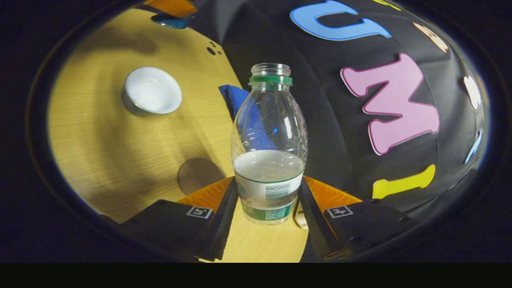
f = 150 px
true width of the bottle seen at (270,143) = 57 mm
